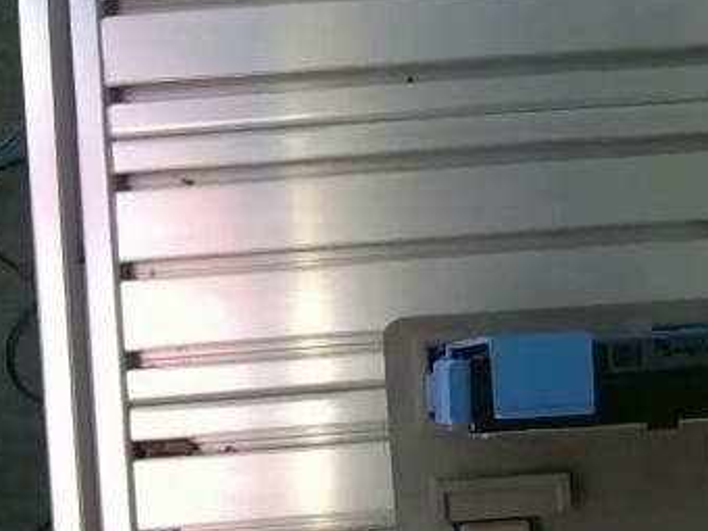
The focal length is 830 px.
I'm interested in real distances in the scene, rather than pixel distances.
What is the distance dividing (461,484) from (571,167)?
150mm

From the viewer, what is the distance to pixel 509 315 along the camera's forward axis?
360 mm

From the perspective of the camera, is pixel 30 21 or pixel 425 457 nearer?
pixel 425 457

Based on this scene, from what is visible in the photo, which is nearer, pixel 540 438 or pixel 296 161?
pixel 540 438

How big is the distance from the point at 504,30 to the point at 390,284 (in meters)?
0.127

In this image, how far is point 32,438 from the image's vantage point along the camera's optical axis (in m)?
1.239

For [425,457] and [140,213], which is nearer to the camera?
[425,457]

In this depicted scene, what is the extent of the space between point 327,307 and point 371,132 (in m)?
0.082

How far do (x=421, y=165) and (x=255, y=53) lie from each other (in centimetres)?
9.1

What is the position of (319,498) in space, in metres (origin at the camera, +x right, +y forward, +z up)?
(-0.015, 0.365, -0.104)

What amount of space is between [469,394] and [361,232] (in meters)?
0.180

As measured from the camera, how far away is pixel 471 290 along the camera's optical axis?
36.8cm

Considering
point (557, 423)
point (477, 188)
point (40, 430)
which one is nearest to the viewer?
point (557, 423)

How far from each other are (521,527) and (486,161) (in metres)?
0.164

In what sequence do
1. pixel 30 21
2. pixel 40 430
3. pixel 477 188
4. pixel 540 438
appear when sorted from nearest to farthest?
pixel 540 438 < pixel 477 188 < pixel 30 21 < pixel 40 430

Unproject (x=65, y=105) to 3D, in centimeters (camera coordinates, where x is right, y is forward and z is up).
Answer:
(-12.9, 39.6, 7.2)

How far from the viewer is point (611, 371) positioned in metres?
0.207

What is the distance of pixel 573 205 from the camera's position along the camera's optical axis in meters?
0.369

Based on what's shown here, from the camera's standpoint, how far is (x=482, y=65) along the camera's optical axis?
1.256ft

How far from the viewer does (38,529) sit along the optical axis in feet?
4.013

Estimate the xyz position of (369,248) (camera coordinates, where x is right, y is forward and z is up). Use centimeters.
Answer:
(0.8, 37.7, 0.7)

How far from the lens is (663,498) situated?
343mm

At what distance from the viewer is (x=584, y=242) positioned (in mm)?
368
